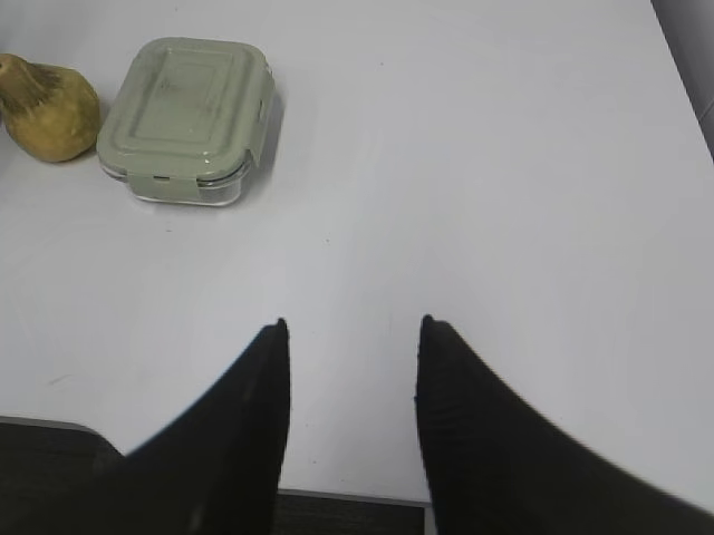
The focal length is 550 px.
I'm teleoperating. How do I nudge the gripper in its own frame to get to the pear? A rough figure will do.

21 cm left, 1 cm up, 30 cm forward

